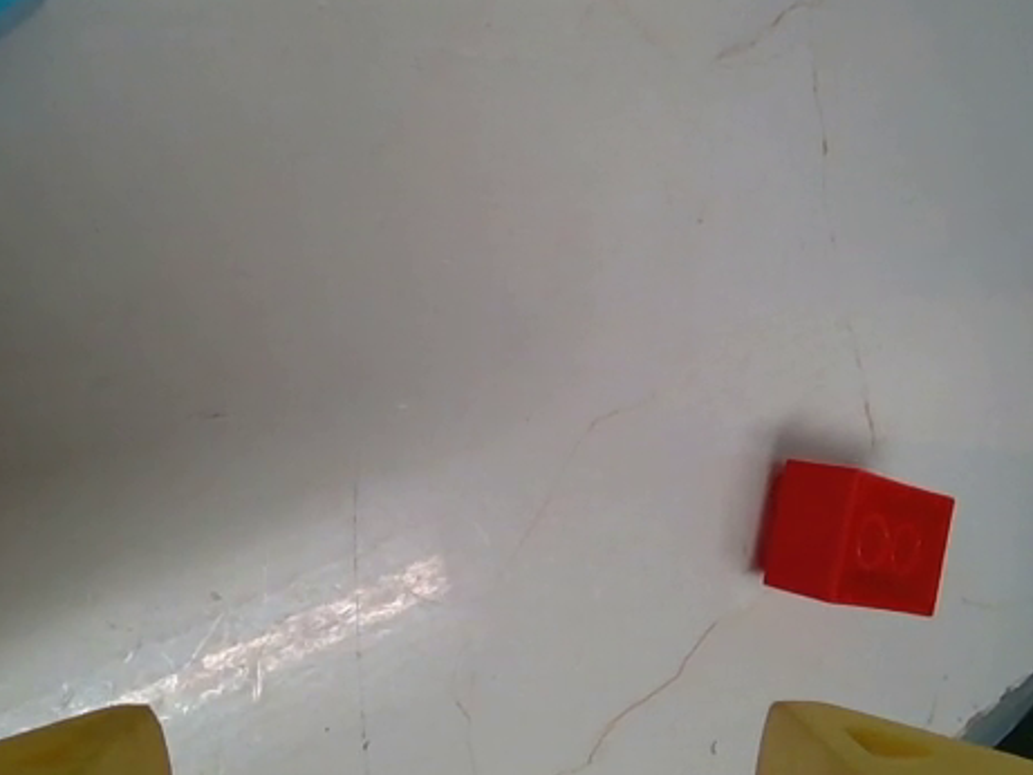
- Quick check: the red brick wider than 8 cm? (Y/N)
- N
- depth of the red brick
No need to be exact.
- ~21 cm
